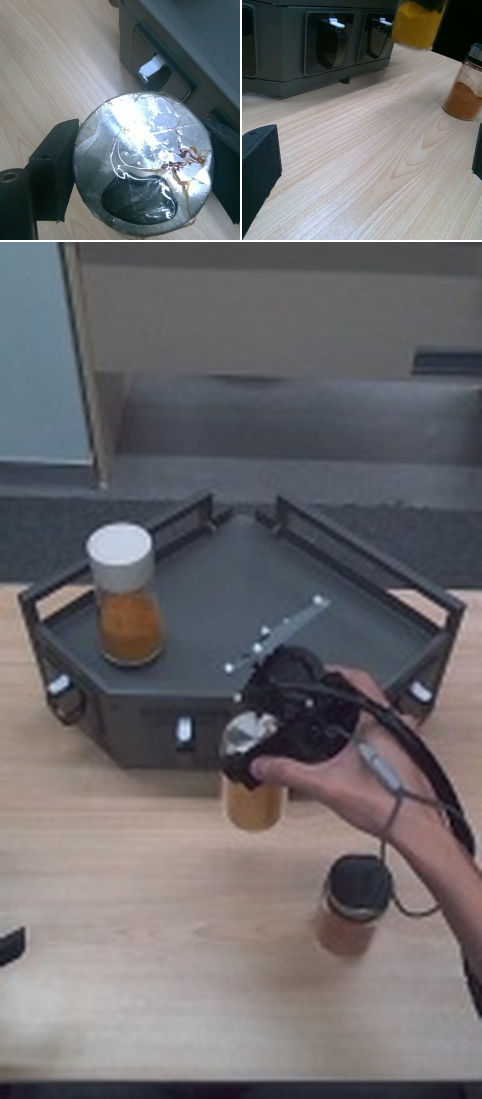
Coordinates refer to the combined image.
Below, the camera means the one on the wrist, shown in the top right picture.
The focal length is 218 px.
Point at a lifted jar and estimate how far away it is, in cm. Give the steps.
Location: (418, 22)
Edges: (395, 12), (439, 27)
Span in pixels = sqrt((439 - 395)**2 + (27 - 12)**2) = 46 px
True span ~ 5.7 cm
Depth = focal length * true span / span in pixels = 218 * 5.7 / 46 = 27.0 cm
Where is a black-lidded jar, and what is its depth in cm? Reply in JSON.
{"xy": [477, 82], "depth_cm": 31.7}
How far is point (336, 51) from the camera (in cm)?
29.3
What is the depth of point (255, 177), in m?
0.075
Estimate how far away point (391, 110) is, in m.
0.349
